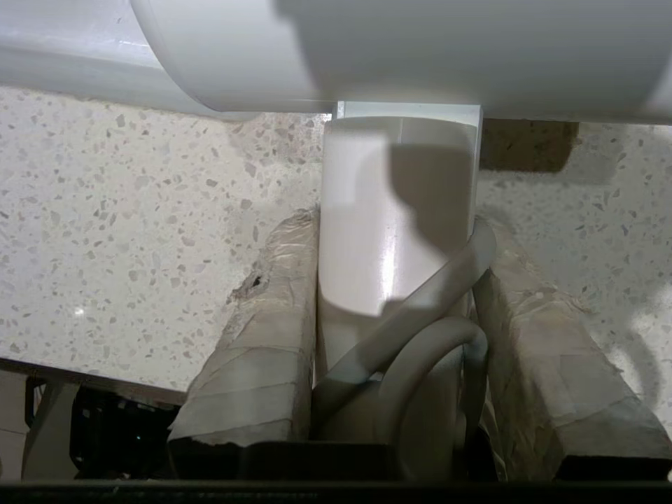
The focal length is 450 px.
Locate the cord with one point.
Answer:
(424, 315)

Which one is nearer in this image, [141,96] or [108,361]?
[141,96]

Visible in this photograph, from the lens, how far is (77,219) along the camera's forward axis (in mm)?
205

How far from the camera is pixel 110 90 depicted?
6.96 inches

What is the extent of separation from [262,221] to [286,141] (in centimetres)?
3.5

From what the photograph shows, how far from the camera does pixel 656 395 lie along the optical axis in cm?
19.1

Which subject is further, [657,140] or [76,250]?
[76,250]

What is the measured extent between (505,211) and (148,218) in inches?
5.97

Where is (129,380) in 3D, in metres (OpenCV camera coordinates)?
(-0.102, 0.063, 0.226)

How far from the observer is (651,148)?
16.4cm

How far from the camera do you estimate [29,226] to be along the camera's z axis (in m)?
0.209

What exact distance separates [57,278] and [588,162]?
236 mm

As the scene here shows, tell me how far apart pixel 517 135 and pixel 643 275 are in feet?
0.257

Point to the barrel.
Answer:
[411, 49]

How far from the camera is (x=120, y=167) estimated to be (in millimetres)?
195

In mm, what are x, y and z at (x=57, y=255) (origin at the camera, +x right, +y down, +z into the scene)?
(-127, 1, 211)

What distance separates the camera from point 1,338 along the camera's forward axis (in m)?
0.229

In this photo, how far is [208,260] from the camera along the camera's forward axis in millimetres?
202
